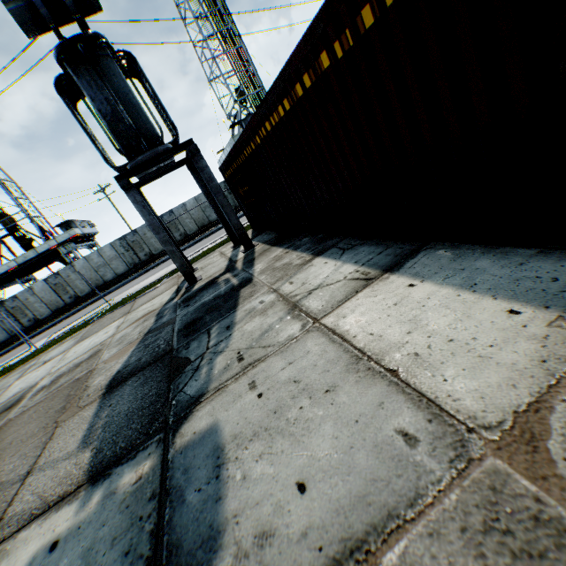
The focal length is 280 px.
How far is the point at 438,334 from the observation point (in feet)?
7.51

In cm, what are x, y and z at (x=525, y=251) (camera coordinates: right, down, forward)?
(227, -29, 264)

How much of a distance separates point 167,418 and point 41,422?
3581 millimetres

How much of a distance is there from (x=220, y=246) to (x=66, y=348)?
728cm

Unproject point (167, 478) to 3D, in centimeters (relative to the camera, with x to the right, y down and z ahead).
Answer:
(-97, 164, 238)

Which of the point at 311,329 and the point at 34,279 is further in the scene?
the point at 34,279

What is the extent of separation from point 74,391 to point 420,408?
6301 millimetres

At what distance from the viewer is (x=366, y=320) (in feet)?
9.57

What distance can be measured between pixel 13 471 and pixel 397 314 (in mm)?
5376

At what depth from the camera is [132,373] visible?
4.84m

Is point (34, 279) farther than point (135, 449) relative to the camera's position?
Yes

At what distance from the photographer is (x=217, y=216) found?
10906 mm

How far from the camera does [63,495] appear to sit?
2.86 metres

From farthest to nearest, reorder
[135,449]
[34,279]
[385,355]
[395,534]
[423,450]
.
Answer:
[34,279]
[135,449]
[385,355]
[423,450]
[395,534]

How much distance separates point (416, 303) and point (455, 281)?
0.44 meters

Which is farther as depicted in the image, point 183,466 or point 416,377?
point 183,466

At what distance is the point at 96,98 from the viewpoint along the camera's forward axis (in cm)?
720

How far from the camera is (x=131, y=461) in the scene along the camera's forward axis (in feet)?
9.20

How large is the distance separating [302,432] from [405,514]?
85 centimetres

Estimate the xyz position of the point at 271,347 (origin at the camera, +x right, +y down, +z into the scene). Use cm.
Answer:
(-14, 77, 338)

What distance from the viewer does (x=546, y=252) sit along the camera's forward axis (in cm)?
250

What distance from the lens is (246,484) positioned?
197cm

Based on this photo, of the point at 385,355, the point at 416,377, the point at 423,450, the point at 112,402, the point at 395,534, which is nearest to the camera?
the point at 395,534
